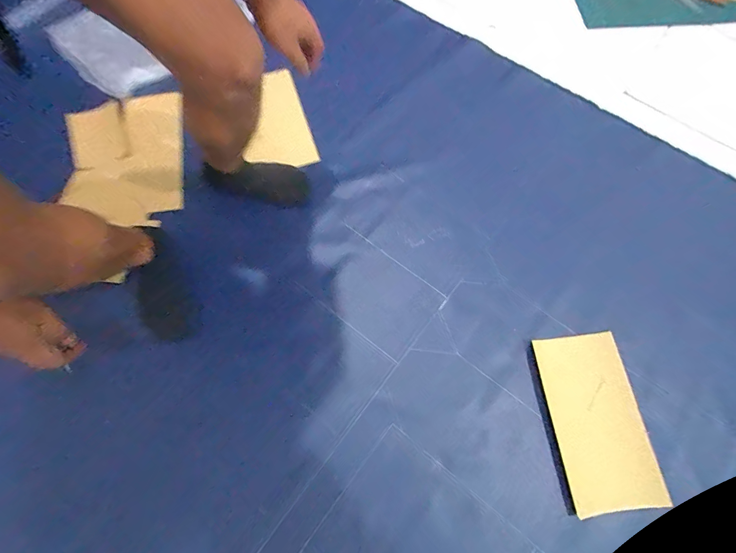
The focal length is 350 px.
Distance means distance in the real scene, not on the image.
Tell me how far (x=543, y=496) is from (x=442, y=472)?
0.171m

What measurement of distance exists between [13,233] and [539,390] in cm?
79.7

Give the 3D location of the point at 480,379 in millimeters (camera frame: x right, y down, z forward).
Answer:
(217, 199, 674)

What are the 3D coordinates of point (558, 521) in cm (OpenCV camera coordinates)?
(31.7, 40.5, 57.9)

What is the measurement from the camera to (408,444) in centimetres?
63.6

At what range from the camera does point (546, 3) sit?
1141 millimetres

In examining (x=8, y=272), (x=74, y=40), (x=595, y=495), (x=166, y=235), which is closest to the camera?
(x=8, y=272)

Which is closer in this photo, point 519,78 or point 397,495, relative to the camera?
point 397,495

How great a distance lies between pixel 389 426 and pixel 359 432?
0.195 ft

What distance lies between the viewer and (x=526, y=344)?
0.681 m

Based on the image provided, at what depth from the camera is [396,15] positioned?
100.3 cm

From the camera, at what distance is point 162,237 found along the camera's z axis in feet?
2.517

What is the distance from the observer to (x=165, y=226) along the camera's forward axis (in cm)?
77.1

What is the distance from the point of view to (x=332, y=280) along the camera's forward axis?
2.509ft

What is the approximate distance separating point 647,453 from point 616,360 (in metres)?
0.157

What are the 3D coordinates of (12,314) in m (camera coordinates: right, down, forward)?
(-0.426, 0.045, 0.418)

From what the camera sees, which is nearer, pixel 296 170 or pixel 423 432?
pixel 423 432

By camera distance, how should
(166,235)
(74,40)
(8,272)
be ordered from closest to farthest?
(8,272)
(166,235)
(74,40)

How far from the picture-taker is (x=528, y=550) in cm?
56.8

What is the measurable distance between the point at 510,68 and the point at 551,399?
822 millimetres

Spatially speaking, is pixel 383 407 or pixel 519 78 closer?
pixel 383 407

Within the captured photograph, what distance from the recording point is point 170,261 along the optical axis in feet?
2.533

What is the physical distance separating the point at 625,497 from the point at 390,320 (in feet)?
1.601
